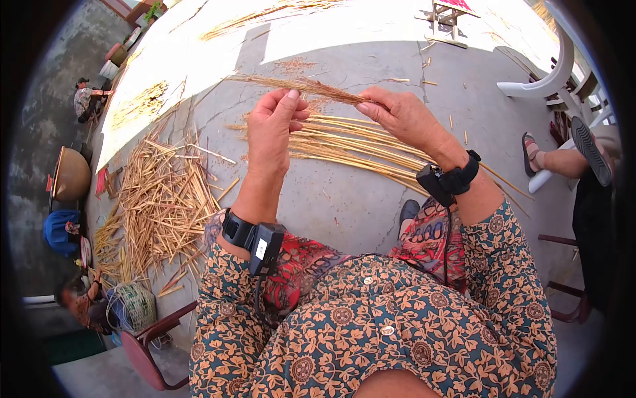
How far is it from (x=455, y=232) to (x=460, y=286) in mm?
114

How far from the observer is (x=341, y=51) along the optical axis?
2.571ft

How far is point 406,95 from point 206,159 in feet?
2.924

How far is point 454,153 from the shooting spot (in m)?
0.209

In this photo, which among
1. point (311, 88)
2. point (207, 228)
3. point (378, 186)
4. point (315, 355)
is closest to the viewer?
point (315, 355)

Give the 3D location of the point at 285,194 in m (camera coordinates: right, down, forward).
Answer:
(-0.124, -0.048, 0.773)

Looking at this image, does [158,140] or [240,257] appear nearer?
[240,257]

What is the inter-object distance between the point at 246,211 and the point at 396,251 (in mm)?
357

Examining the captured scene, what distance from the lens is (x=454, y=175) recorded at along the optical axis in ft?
0.729

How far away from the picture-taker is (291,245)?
0.406 meters

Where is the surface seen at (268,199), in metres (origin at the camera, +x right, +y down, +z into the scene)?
(-0.063, -0.010, 0.260)

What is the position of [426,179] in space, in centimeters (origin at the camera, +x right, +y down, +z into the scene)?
(16.5, -4.1, 27.7)

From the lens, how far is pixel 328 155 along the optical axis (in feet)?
2.397

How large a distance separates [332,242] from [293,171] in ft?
0.980

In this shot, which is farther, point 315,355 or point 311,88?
point 311,88

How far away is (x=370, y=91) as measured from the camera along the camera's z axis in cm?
23.3

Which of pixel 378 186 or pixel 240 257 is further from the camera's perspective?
pixel 378 186

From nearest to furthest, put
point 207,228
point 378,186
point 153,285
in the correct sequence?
1. point 207,228
2. point 378,186
3. point 153,285

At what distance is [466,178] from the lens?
21.4 centimetres

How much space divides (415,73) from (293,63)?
1.939 ft

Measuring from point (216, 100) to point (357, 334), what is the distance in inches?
44.27

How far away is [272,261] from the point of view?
0.243 meters

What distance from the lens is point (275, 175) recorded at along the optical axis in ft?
0.825
